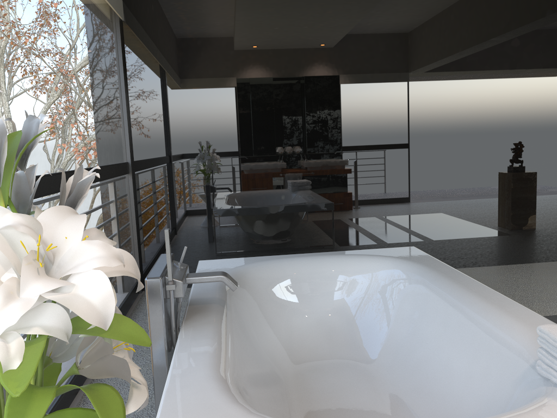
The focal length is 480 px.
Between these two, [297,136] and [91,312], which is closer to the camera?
[91,312]

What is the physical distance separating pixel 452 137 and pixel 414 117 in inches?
14.9

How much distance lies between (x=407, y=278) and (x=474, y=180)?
2062 millimetres

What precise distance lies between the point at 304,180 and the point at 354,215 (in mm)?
527

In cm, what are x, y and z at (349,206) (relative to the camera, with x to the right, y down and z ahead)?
(61, 2, 413)

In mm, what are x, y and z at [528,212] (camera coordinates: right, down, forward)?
(2234, 75, 4302)

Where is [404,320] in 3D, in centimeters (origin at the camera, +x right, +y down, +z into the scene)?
(64, 59, 245)

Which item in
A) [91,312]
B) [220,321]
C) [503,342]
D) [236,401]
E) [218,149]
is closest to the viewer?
[91,312]

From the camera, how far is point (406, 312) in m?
2.46

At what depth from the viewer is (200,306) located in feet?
6.68

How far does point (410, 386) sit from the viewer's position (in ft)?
6.94

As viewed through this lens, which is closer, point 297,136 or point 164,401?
point 164,401

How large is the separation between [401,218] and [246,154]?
1.45 m

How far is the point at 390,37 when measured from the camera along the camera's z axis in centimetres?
399

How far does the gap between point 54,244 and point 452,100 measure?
3991mm

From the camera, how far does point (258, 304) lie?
259 cm

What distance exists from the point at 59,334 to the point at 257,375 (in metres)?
1.49

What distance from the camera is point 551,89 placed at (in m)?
4.19

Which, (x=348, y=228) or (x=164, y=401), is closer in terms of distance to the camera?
(x=164, y=401)

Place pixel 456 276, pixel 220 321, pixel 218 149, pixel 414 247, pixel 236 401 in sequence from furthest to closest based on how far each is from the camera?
pixel 218 149 > pixel 414 247 > pixel 456 276 > pixel 220 321 > pixel 236 401

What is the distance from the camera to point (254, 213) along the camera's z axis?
406cm

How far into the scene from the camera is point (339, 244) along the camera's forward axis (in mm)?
4160

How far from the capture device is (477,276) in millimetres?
4037
